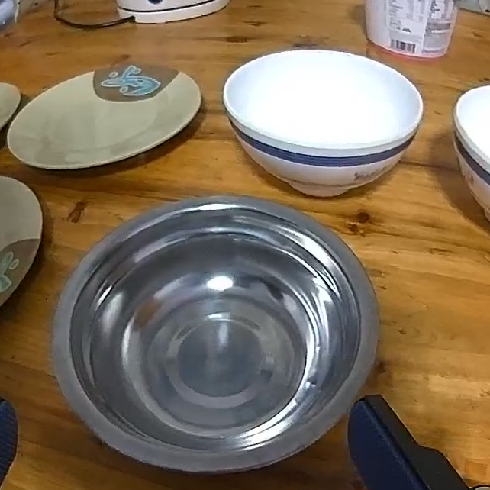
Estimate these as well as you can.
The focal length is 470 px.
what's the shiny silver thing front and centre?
It's a metal bowl.
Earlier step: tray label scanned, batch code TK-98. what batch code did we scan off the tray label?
TK-98
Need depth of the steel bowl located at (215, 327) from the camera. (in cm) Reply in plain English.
22.1 centimetres from the camera.
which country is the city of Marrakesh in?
Marrakesh is in Morocco.
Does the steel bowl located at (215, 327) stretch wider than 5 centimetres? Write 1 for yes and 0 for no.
1
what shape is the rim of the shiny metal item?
Its rim is round.
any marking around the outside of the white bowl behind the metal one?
Yes, a dark blue band runs around it just below the rim.
